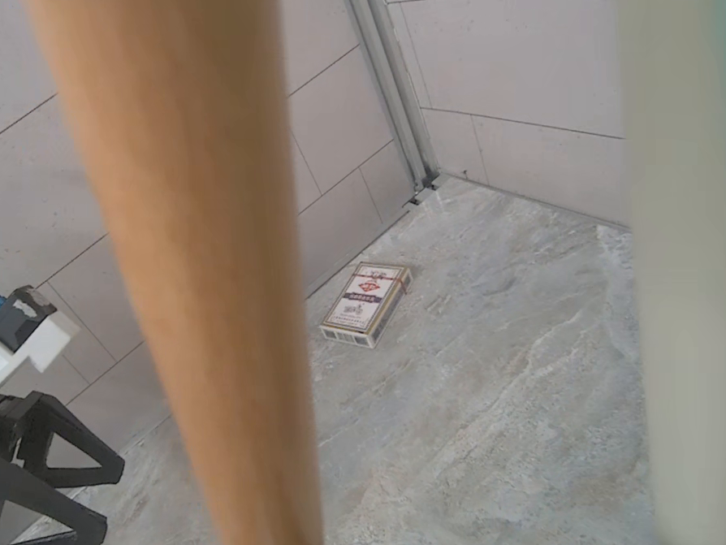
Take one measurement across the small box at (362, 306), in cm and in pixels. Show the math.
True size: about 9.7 cm
Edges: (343, 341), (387, 264)
Size in pixels = sqrt((387 - 343)^2 + (341 - 264)^2) = 89 px
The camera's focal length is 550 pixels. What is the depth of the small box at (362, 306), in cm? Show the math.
Distance = focal length * true size / size in pixels = 550 * 9.7 / 89 = 59.9 cm
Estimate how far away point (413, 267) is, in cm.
58.7
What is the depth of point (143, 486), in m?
0.538
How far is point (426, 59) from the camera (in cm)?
59.1
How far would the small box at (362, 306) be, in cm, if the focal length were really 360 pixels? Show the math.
Distance = focal length * true size / size in pixels = 360 * 9.7 / 89 = 39.2 cm
